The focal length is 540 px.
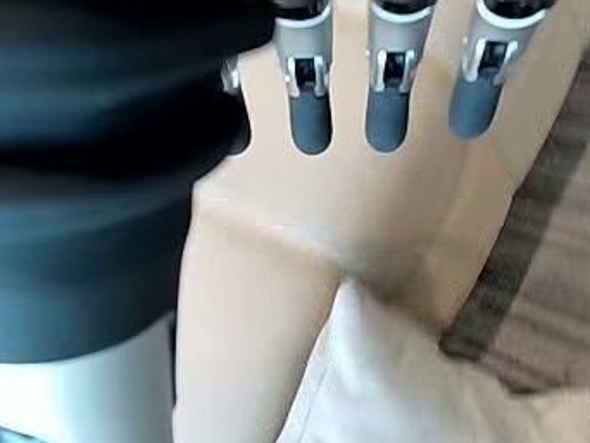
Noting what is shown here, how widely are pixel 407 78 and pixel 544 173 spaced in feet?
1.989

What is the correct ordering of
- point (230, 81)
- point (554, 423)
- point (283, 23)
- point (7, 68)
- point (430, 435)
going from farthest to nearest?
point (554, 423) > point (430, 435) > point (283, 23) > point (230, 81) > point (7, 68)

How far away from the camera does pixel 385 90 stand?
0.552 ft

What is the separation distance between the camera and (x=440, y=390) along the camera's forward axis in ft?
1.284

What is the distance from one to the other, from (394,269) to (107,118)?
1.432ft

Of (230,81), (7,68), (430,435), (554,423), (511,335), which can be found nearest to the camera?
(7,68)

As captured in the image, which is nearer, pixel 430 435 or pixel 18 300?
pixel 18 300

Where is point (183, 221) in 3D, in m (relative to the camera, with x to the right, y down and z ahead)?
(-0.013, 0.000, 0.065)

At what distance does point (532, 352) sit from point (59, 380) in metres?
0.657

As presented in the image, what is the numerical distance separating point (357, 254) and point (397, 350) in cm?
8.9

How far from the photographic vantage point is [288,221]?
0.411m

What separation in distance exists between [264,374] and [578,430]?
1.161ft

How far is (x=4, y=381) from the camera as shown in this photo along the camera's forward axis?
0.061 metres

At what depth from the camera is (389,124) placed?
18.4 centimetres

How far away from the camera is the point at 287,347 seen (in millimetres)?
407

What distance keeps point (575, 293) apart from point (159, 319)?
66.1 centimetres

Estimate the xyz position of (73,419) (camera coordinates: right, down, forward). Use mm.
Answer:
(-27, 24, 65)

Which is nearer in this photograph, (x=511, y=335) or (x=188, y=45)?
(x=188, y=45)

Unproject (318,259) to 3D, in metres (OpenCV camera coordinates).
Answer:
(0.018, 0.029, 0.414)

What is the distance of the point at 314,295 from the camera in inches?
16.26

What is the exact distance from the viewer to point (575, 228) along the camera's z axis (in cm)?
65.8

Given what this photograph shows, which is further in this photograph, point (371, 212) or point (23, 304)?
point (371, 212)

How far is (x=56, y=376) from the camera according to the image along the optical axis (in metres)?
0.061
